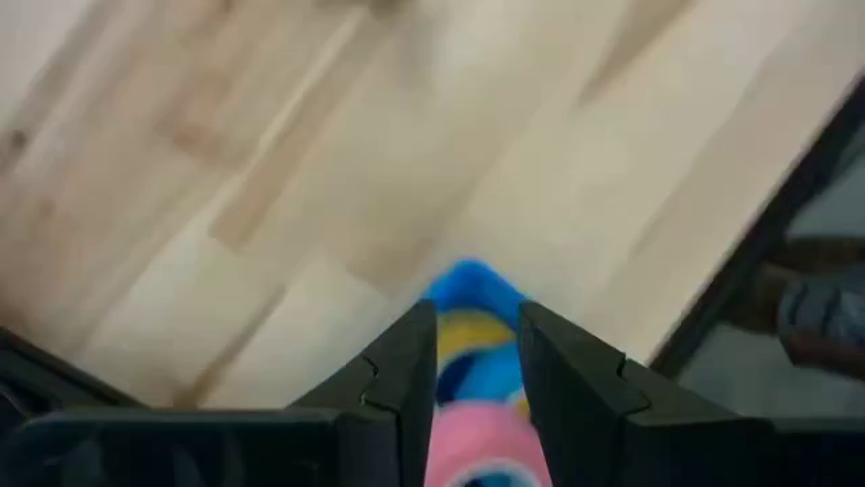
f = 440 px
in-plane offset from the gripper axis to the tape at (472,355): 0.3 in to the right, then 2.3 in down
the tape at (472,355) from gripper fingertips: 3.8 in
